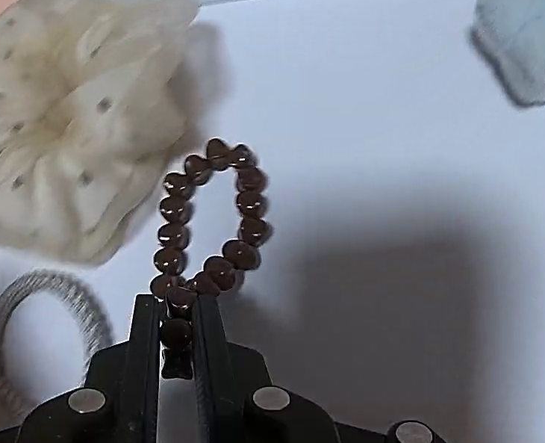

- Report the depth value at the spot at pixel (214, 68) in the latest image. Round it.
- Depth: 7 inches.
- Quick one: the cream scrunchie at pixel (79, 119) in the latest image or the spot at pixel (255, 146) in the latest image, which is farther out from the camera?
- The spot at pixel (255, 146) in the latest image.
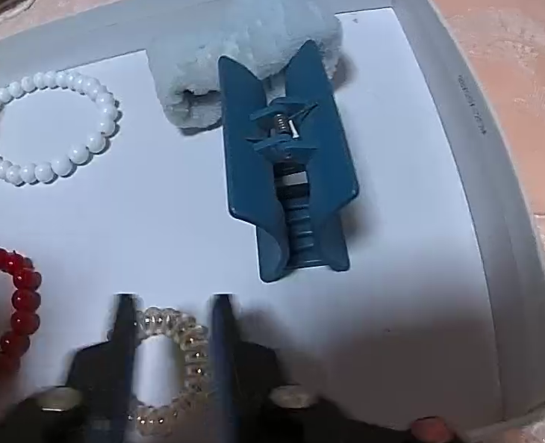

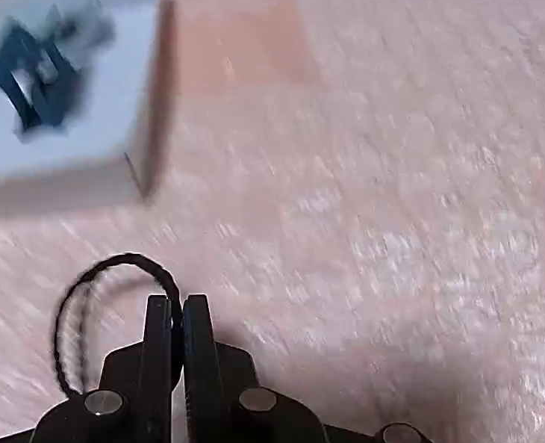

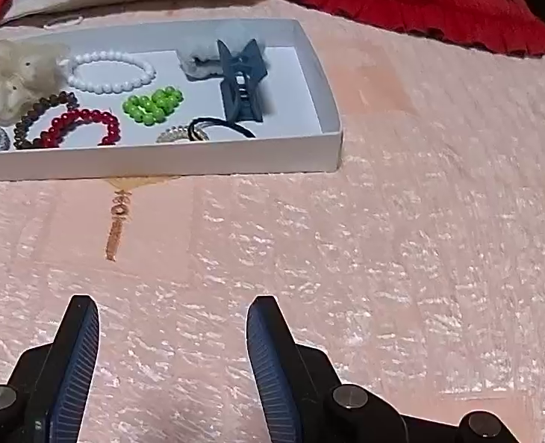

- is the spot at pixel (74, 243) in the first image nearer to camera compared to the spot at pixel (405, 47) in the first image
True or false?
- True.
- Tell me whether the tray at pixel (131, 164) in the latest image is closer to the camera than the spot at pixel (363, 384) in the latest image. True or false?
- False.
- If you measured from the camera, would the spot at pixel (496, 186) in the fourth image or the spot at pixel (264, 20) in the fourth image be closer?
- The spot at pixel (496, 186) in the fourth image, it seems.
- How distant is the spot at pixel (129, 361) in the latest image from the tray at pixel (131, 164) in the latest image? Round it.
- It's about 6 inches.
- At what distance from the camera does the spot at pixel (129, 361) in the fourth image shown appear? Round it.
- 9 inches from the camera.
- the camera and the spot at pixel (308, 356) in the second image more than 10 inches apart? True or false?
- False.
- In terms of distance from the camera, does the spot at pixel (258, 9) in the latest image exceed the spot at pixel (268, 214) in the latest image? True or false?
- True.
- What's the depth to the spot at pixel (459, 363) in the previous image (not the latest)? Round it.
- Close to 6 inches.
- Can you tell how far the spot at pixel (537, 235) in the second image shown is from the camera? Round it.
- Roughly 4 inches from the viewpoint.
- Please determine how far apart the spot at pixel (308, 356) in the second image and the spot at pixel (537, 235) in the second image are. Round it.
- It's about 3 inches.
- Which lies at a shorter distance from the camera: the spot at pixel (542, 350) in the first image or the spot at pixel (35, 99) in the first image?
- The spot at pixel (542, 350) in the first image is in front.
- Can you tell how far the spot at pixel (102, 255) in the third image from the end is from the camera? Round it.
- 7 inches, roughly.
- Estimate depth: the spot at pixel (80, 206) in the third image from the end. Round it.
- The depth is 7 inches.
